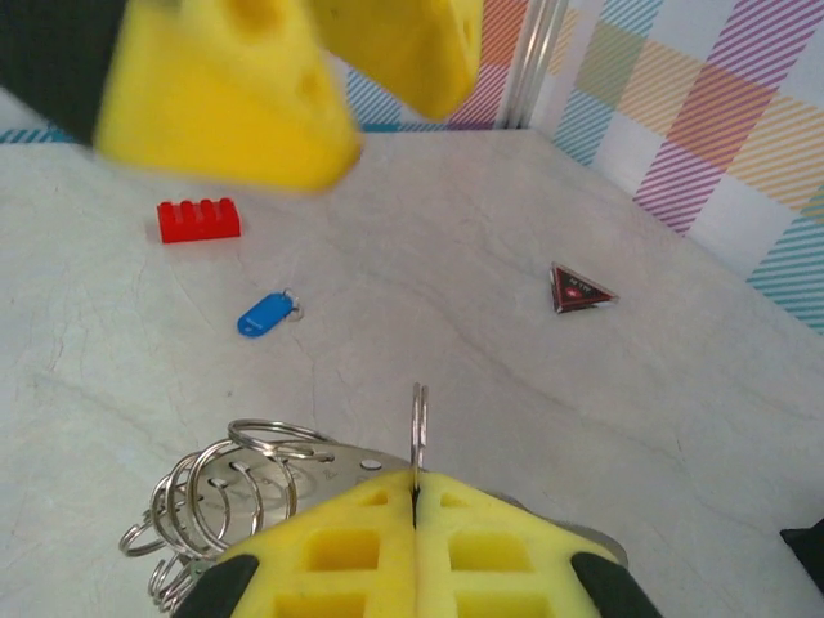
Q: If I crop a thin strip at a time from the left side, which of the blue key located at (268, 313) or the red triangle located at (582, 289) stays in the picture longer?
A: the red triangle
Q: Is the red brick located at (198, 220) lost if only the right half of the frame is kept?
A: yes
Q: If this photo were mirrored horizontally, on which side of the gripper would the red brick located at (198, 220) appear, right or left?
A: right
Q: After a left-right flip of the image, is the blue key located at (268, 313) to the left or right of the red triangle located at (582, 289)?
A: right
